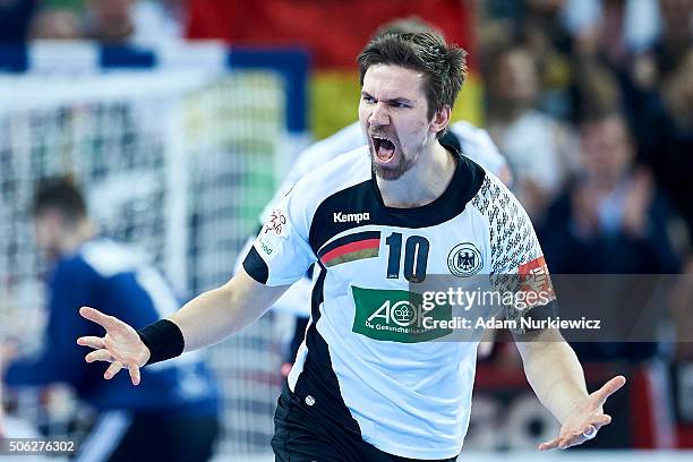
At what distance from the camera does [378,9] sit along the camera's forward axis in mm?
15680

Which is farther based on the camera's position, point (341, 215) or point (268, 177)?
point (268, 177)

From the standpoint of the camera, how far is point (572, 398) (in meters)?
7.37

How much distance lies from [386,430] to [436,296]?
0.48m

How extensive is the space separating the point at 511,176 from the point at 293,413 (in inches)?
90.4

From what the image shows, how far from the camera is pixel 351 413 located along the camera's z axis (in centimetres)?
795

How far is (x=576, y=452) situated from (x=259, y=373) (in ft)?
7.10

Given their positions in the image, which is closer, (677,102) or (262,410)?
(262,410)

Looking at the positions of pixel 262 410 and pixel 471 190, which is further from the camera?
pixel 262 410

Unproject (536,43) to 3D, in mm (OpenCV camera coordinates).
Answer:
(1418, -1401, 18250)

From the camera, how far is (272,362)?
14.3m

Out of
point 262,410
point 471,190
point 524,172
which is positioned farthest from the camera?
point 524,172

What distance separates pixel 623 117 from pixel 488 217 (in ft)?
32.9

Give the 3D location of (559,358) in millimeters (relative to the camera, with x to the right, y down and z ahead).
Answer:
(671, 401, 7676)

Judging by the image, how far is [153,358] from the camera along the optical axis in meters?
7.59

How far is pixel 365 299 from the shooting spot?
773 cm

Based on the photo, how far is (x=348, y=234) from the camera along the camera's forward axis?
766cm

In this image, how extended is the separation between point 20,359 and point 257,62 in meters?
2.55

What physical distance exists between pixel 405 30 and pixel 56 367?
5.19 m

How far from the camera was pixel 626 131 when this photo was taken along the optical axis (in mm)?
17328

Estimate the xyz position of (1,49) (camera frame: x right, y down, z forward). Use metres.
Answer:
(-1.95, -1.03, 13.78)

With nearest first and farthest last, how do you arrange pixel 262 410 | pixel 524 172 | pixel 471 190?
pixel 471 190, pixel 262 410, pixel 524 172

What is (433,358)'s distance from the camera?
7.80m
